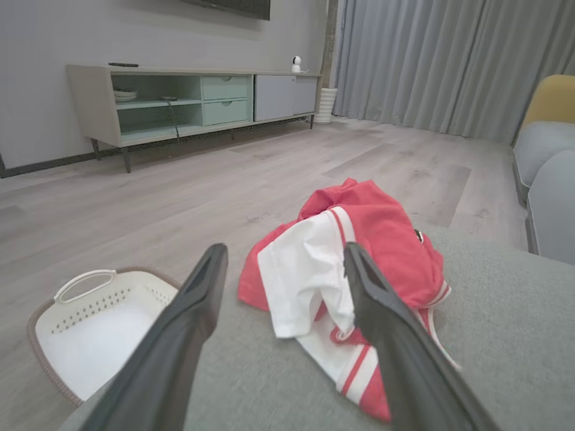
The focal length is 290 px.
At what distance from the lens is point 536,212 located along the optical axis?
103.9 centimetres

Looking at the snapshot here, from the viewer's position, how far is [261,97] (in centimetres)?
219.0

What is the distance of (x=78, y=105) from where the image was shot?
1562 millimetres

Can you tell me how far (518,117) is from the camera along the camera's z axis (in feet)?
9.538

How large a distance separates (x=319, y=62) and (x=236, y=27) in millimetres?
1260

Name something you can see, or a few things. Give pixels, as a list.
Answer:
- white basket (83, 277)

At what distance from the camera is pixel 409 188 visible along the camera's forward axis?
5.323 ft

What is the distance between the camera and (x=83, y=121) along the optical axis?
1589mm

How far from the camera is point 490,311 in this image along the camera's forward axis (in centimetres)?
25.0

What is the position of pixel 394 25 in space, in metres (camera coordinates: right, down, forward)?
(1.183, -2.107, 3.289)

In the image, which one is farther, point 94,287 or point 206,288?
point 94,287

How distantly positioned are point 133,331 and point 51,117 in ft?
5.073

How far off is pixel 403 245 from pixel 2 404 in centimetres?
73.2

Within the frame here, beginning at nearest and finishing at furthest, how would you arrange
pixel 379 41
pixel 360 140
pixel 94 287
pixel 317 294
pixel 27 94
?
pixel 317 294 → pixel 94 287 → pixel 27 94 → pixel 360 140 → pixel 379 41

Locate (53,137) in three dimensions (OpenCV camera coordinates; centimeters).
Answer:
(-126.2, -42.4, 154.7)

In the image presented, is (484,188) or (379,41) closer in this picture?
(484,188)

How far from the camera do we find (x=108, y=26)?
158.9 centimetres

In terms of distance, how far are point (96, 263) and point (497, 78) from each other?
3.684 m
